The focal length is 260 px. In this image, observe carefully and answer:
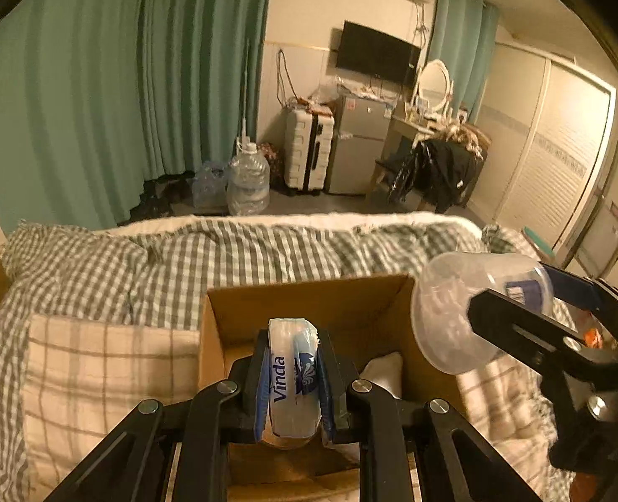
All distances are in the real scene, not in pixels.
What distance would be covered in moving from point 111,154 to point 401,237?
1.473 metres

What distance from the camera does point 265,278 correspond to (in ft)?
1.147

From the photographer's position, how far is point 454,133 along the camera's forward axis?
45.35 inches

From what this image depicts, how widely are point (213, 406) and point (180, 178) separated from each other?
2166 millimetres

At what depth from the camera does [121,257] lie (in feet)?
1.069

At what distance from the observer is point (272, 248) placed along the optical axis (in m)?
0.386

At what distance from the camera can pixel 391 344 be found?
0.285 metres

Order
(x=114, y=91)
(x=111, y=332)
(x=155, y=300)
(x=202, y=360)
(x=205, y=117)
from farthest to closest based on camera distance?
(x=205, y=117)
(x=114, y=91)
(x=155, y=300)
(x=111, y=332)
(x=202, y=360)

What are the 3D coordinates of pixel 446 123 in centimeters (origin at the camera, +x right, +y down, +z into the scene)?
(108.9, -102.0, 164.2)

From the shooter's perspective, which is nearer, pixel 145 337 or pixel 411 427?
pixel 411 427

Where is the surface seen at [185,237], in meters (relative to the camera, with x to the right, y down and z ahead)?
(-0.190, -0.023, 0.367)

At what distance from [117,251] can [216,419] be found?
39.4 cm

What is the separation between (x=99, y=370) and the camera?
20.1 cm

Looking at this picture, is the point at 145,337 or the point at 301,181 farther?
the point at 301,181

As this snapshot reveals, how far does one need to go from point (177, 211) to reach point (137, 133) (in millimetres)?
690

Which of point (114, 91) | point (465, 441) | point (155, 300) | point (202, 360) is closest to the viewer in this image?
point (465, 441)

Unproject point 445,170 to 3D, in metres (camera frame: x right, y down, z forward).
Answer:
(0.688, -0.414, 1.128)

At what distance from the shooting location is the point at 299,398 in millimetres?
93

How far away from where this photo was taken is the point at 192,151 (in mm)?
1792

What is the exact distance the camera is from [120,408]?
0.187 m

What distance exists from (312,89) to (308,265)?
1.852 m

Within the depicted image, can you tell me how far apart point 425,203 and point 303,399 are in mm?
1396

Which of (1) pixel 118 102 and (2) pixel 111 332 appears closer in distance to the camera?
(2) pixel 111 332
